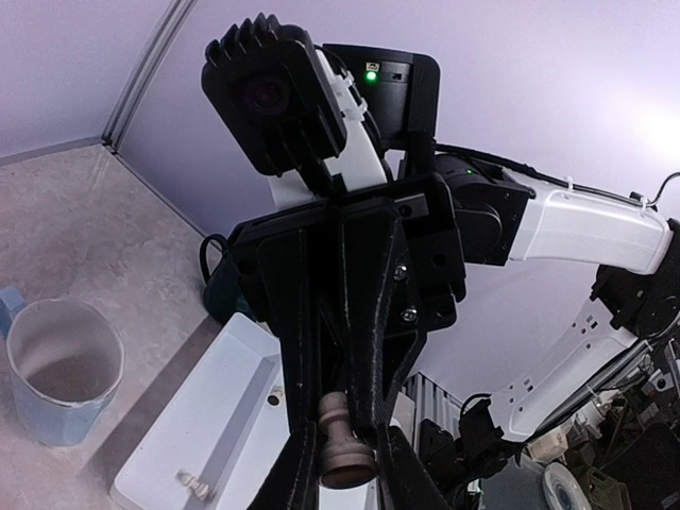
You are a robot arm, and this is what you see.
<question>How far ahead of the fingertips is the blue mug at (65, 350), measured along the gripper's pointing direction?</question>
<answer>That'd be 4.3 in.</answer>
<question>Does the blue mug at (65, 350) lie left or right of the jaws?</question>
<answer>Left, that's it.</answer>
